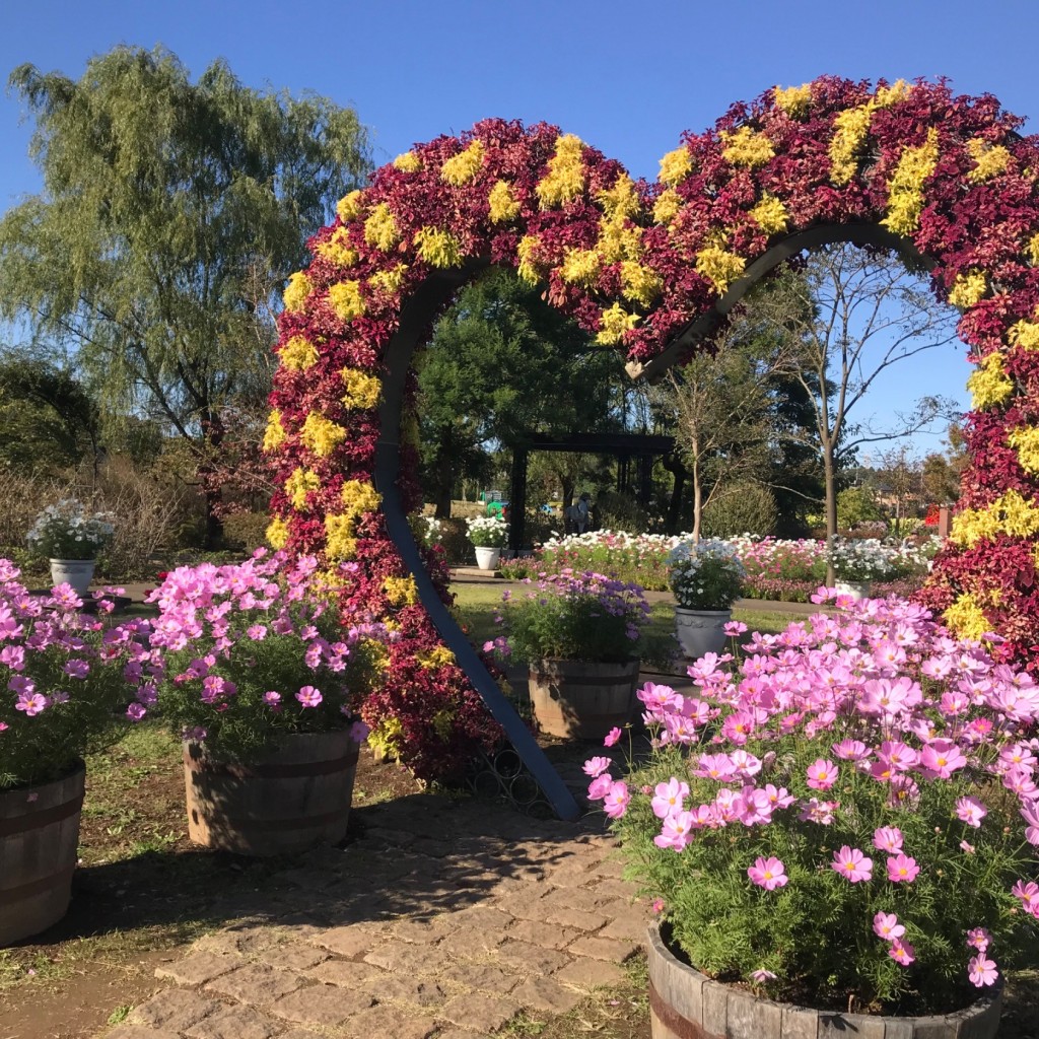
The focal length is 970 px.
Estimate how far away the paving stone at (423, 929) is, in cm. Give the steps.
Edges: (393, 933), (453, 928)
Actual span ≈ 20.3 cm
Span in pixels = √((453 - 393)² + (933 - 928)²) = 60 px
Distance from the camera = focal length · actual span / span in pixels = 970 · 20.3 / 60 = 328.2 cm
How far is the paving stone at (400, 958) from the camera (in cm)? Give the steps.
Edges: (367, 953), (441, 965)
Actual span ≈ 23.4 cm
Span in pixels = √((441 - 367)² + (965 - 953)²) = 75 px
Distance from the camera = focal length · actual span / span in pixels = 970 · 23.4 / 75 = 302.6 cm
